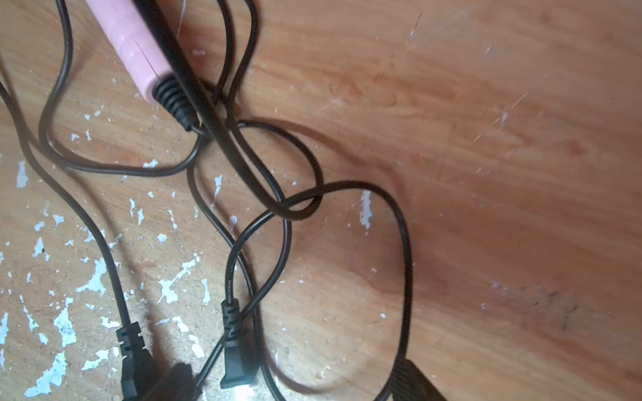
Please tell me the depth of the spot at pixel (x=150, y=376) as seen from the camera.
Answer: 17.7 cm.
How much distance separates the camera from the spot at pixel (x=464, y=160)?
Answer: 20.5 cm.
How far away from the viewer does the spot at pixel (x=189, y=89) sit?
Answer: 17.9 cm.
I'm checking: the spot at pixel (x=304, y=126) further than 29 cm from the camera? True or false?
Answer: False.
